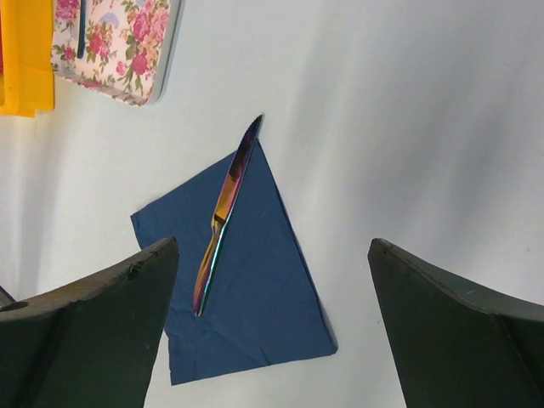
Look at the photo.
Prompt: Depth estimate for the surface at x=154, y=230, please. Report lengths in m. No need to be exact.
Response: 0.39 m from the camera.

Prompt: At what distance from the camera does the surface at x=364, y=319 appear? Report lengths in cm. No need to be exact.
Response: 27 cm from the camera.

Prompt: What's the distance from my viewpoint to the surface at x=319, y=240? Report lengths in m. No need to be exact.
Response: Close to 0.29 m.

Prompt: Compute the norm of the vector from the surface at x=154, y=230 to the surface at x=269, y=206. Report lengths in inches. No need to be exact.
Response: 6 in or so.

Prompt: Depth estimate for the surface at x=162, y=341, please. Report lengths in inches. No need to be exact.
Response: About 16 in from the camera.

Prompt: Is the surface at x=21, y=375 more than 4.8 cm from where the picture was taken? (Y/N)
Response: Y

